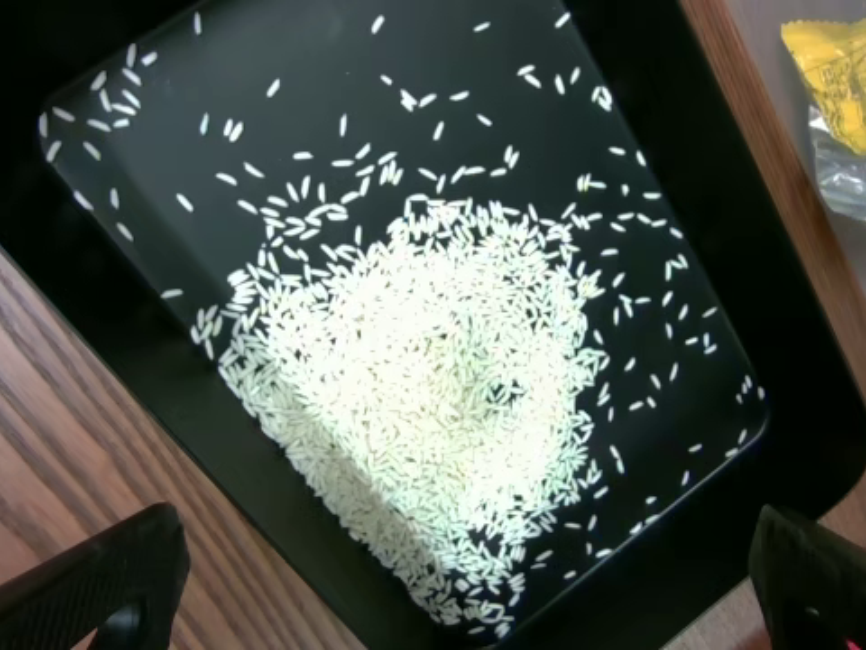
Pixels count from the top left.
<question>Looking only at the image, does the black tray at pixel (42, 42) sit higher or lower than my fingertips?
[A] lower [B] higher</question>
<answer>B</answer>
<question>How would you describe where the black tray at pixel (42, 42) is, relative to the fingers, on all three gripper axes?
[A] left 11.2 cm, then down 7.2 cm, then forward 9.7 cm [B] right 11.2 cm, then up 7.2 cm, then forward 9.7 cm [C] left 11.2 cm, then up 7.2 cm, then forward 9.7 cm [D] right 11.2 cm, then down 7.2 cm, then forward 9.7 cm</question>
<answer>C</answer>
